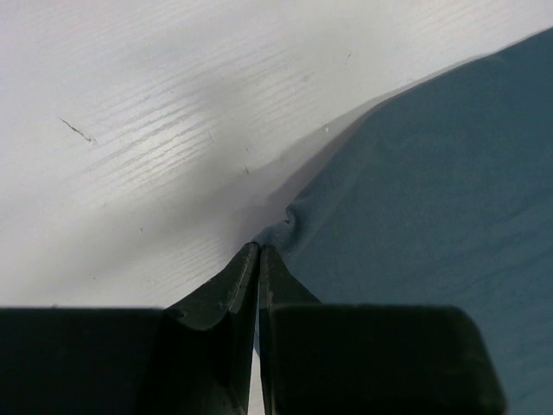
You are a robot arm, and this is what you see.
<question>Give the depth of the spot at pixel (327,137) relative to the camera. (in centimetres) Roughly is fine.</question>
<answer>19cm</answer>
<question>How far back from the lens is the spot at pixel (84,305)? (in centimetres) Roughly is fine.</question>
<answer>20cm</answer>
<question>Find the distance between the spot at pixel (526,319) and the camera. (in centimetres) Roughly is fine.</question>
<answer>25cm</answer>
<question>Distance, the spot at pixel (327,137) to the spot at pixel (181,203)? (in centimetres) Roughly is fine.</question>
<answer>9cm</answer>
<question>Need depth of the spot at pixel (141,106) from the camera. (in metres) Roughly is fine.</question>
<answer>0.17m</answer>
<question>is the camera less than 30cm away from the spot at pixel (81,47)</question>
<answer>yes</answer>
